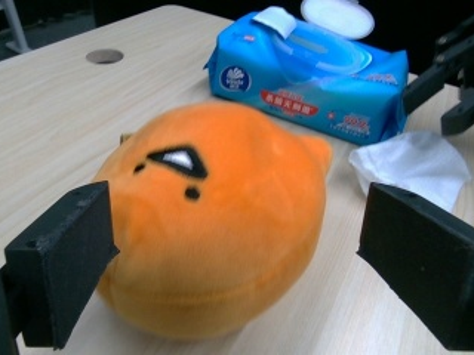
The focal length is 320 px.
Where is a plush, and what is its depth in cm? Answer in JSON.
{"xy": [214, 176], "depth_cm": 13.1}
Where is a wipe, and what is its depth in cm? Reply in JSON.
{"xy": [415, 161], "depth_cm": 28.1}
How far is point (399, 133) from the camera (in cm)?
30.9
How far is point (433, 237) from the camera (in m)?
0.074
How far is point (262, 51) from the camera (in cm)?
32.5
